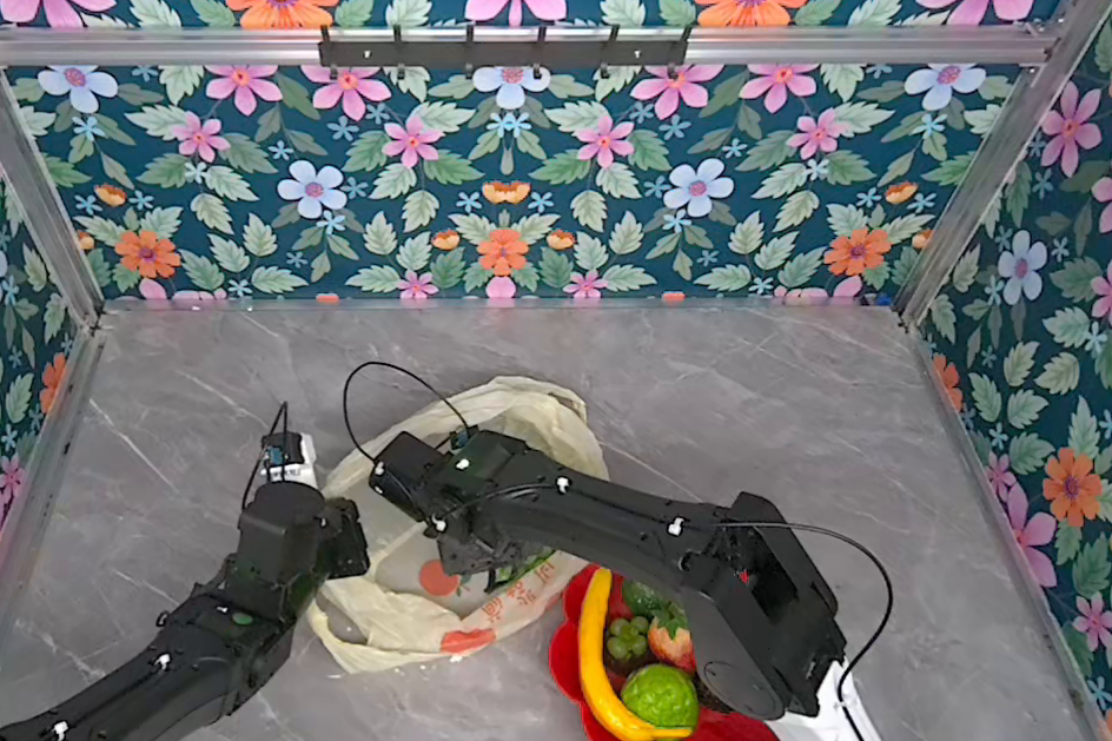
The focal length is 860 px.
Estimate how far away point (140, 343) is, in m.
1.205
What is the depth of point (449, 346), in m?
1.189
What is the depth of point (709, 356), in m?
1.172
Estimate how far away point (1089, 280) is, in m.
0.937
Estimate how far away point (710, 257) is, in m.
1.217
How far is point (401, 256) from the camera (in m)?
1.206
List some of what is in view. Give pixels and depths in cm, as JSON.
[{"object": "cream plastic fruit-print bag", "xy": [410, 608], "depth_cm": 87.7}, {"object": "yellow fake banana", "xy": [613, 707], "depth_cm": 81.8}, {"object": "black hook rail", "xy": [338, 55], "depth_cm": 94.4}]
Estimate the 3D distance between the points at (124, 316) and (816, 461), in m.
0.954
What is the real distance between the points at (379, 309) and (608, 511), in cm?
69.3
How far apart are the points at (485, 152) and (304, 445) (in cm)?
47.8
